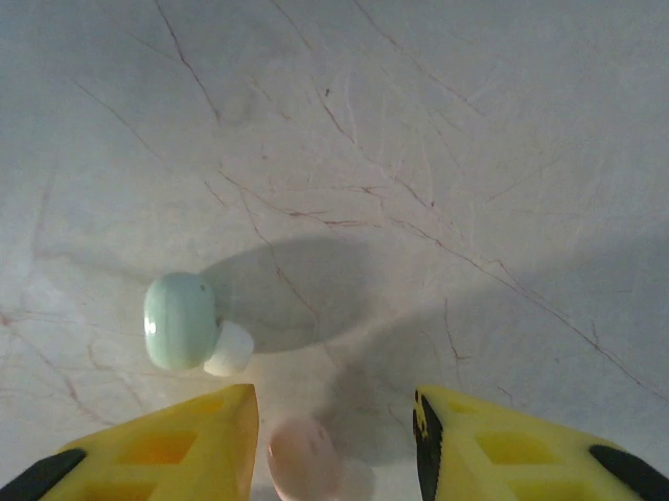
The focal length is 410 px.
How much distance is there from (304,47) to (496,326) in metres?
0.084

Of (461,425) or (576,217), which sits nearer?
(461,425)

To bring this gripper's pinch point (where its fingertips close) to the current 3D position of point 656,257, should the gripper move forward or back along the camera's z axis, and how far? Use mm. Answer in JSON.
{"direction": "forward", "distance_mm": 18}

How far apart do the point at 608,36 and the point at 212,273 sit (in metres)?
0.116

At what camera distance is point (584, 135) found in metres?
0.105

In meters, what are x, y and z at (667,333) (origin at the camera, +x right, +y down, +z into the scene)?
(0.094, 0.023, 0.113)

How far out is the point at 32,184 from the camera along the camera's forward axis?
0.091 metres

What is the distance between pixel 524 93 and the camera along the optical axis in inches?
4.02

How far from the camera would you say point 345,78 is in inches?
3.81

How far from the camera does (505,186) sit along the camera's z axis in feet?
0.341

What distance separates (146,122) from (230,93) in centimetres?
2.0

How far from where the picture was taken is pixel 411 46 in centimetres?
9.8

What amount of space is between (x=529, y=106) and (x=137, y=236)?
101 mm

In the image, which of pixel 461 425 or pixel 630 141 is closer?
pixel 461 425

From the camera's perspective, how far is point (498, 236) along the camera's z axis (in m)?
0.105

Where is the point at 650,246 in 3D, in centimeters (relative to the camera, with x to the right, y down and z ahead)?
(8.7, -0.1, 11.0)

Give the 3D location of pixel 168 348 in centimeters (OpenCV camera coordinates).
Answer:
(-3.3, 2.0, 8.5)

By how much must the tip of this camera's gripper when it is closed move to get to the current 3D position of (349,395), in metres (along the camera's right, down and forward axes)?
(0.004, 0.001, 0.011)

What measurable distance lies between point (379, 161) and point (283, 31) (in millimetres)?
37

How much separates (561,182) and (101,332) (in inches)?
4.72

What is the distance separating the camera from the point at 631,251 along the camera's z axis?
0.110 m

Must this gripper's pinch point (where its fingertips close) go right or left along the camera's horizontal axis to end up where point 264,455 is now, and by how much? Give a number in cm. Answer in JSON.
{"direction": "left", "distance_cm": 1.8}

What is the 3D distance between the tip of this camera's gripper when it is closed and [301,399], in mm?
13

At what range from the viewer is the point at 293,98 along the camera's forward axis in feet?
0.315
